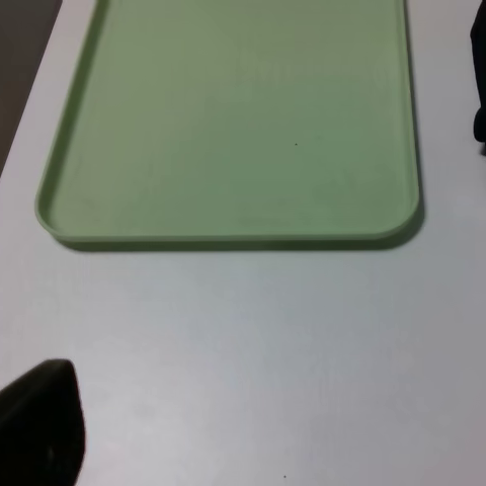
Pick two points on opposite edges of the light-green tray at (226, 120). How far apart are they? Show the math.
True size ≈ 26.9 cm
Opposite edges: (61, 123), (412, 116)
Size in the image = √((412 - 61)² + (123 - 116)²) = 351 px
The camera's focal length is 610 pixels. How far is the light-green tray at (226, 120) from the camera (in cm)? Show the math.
Depth = focal length · true size / size in the image = 610 · 26.9 / 351 = 46.7 cm
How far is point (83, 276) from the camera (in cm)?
41.4
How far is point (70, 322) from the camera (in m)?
0.397
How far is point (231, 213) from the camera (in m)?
0.433
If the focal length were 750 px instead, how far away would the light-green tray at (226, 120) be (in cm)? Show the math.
Depth = focal length · true size / size in the image = 750 · 26.9 / 351 = 57.5 cm
